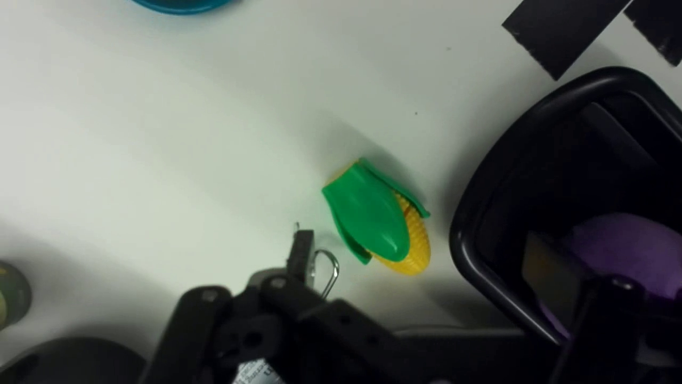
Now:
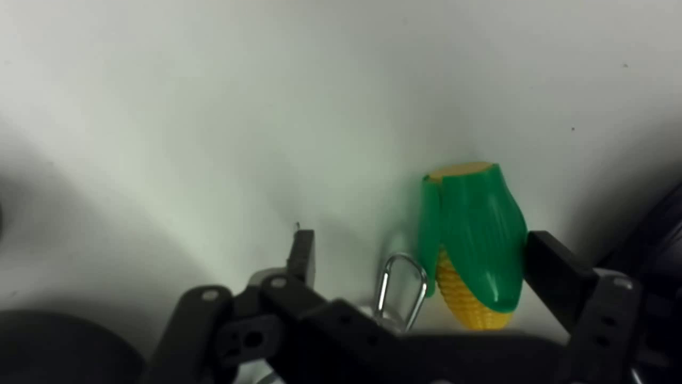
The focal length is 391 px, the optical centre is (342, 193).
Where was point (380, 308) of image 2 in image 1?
hidden
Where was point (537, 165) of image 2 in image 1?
[405, 147]
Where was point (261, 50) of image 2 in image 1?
[160, 124]
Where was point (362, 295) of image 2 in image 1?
hidden
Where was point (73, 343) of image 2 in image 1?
[91, 358]
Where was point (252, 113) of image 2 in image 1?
[168, 171]
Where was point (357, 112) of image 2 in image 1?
[244, 148]
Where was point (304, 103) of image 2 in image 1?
[202, 152]
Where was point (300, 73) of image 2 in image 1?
[193, 132]
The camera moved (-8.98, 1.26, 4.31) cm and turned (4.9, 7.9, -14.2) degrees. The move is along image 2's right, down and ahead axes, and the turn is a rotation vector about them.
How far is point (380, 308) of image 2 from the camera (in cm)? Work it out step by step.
Match in image 1: hidden, so can't triangulate
Depth ≈ 19.0 cm
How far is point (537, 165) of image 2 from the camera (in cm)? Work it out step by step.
Match in image 1: (405, 147)
Lens distortion: small
Corrected for the turn = (405, 147) rotated by (-4.9, -7.9, 14.2) degrees = (356, 191)
Disparity in x = 356 − 537 = -181 px
Pixels from centre = 356 − 342 = 14 px
Depth = (focal length × move right − pixels from centre × move ahead) / disparity = (391 × (-8.98) − 14 × 4.31) / (-181) = (-3511.18 − 60.34) / (-181) = -3571.52 / (-181) = 19.7 cm
